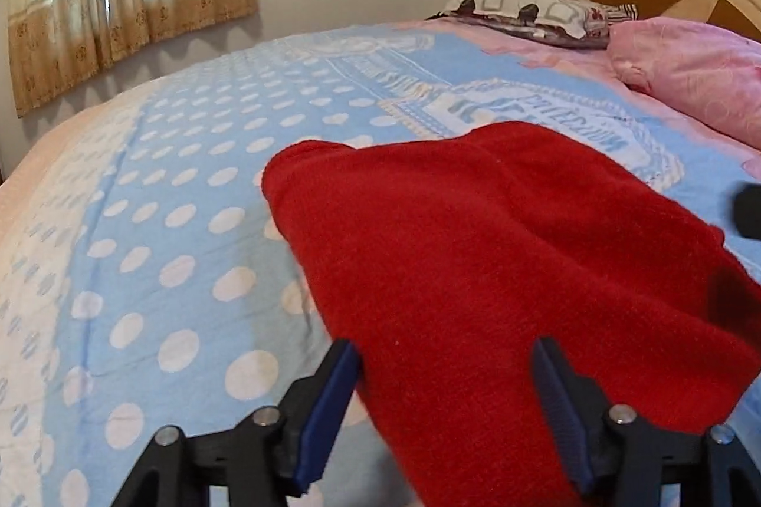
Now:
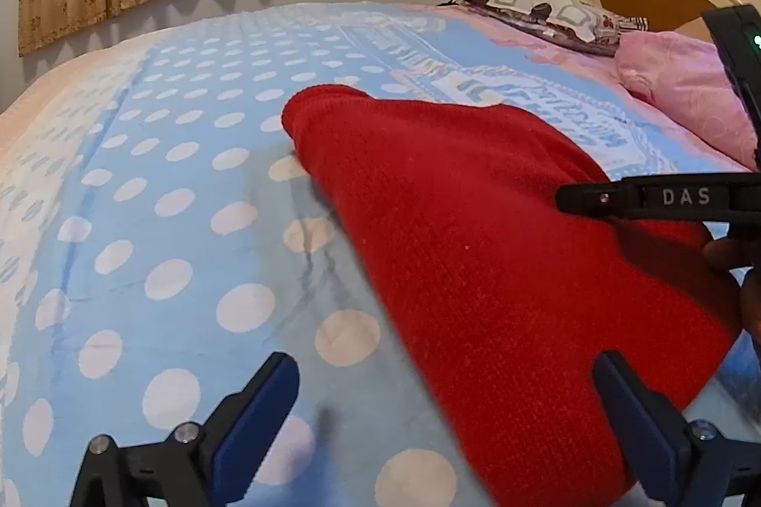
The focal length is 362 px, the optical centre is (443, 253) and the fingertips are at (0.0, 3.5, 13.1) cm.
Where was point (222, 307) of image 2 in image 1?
[229, 376]
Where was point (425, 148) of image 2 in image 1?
[406, 200]
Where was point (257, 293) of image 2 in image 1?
[261, 360]
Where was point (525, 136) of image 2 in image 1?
[515, 164]
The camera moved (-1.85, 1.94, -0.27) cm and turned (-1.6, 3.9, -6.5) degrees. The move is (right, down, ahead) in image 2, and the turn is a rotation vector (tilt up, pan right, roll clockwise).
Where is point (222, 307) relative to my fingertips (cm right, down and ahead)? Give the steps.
In image 1: (229, 376)
Lens distortion: too large to triangulate
Depth by eye: about 15.3 cm
Right of the camera: about -10.9 cm
Down from the camera: about 2.6 cm
Offset = (right, down, depth) - fingertips = (-10.9, 2.6, 15.3) - (0.0, 3.5, 13.1) = (-10.9, -0.9, 2.2) cm
Between the fingers? no
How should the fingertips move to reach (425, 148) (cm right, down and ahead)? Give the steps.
In image 1: (406, 200)
Lens distortion: small
With the camera's turn undone = (406, 200) rotated by (1.6, -3.9, 6.5) degrees = (388, 184)
Parallax in x = 388 - 425 = -37 px
Pixels from centre = 388 - 443 = -55 px
Depth = (focal length * move right - pixels from centre * move ahead) / parallax = (362 * (-1.85) - (-55) * (-0.27)) / (-37) = (-669.7 - 14.85) / (-37) = -684.55 / (-37) = 18.5 cm
Right of the camera = (x - centre x) * depth / focal length = (425 - 443) * 18.5 / 362 = -0.9 cm
Down from the camera = (y - centre y) * depth / focal length = (148 - 253) * 18.5 / 362 = -5.4 cm
Offset = (right, down, depth) - fingertips = (-0.9, -5.4, 18.5) - (0.0, 3.5, 13.1) = (-0.9, -8.9, 5.4) cm
Between the fingers? no
